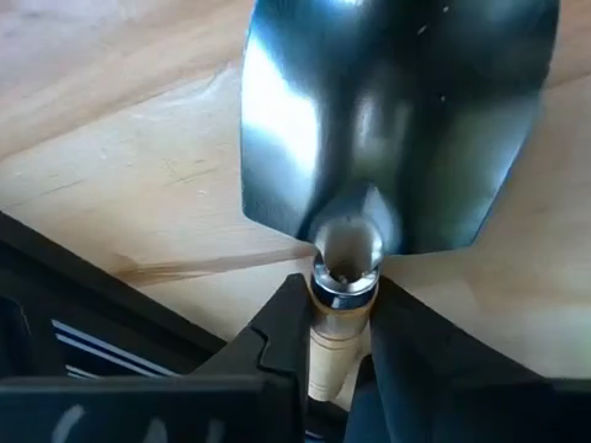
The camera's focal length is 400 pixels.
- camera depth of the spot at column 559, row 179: 0.065 metres
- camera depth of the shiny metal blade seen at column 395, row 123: 0.063 metres
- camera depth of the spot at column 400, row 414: 0.067 metres
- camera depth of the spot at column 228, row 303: 0.121 metres
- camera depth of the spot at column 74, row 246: 0.105 metres
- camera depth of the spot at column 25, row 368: 0.115 metres
